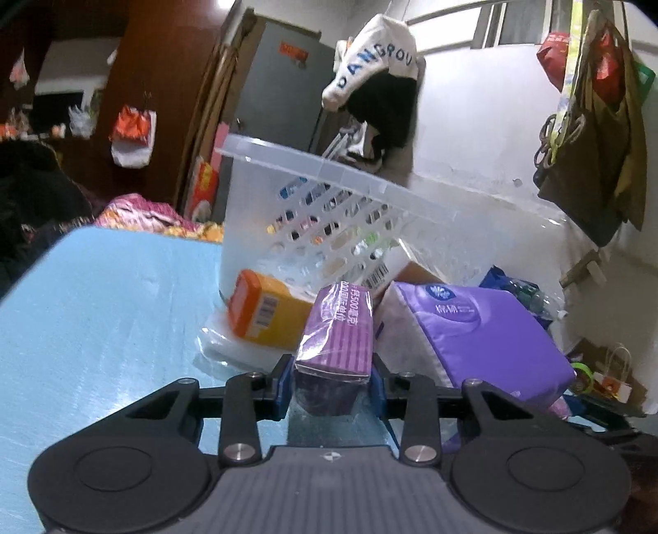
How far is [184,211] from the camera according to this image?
225.8 cm

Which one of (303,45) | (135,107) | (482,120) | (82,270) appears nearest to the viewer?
(82,270)

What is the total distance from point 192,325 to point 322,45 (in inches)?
113.72

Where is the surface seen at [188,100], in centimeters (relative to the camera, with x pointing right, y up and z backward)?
(-103.2, 139.7, -173.5)

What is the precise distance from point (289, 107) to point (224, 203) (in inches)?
40.16

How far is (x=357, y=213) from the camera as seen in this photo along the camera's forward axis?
0.689 feet

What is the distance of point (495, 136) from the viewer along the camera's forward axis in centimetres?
88.1

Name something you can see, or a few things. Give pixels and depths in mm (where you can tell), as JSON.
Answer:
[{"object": "white barcode box", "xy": [383, 275]}, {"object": "orange box", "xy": [263, 312], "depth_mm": 186}, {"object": "large purple tissue pack", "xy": [485, 333]}, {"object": "clear plastic basket", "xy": [329, 173]}, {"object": "small purple tissue pack", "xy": [335, 329]}]

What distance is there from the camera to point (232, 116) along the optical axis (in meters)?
2.171

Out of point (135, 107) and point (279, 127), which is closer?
point (135, 107)

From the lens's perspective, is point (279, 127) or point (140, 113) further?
point (279, 127)

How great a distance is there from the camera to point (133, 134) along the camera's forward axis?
1627mm

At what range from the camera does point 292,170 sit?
0.623 ft

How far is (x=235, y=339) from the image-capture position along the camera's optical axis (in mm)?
185

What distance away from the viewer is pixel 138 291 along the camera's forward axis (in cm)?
21.2

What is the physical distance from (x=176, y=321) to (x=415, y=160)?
1336 mm

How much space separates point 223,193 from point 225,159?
0.975ft

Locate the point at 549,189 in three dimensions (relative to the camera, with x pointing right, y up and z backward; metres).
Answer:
(0.481, 0.224, -0.517)
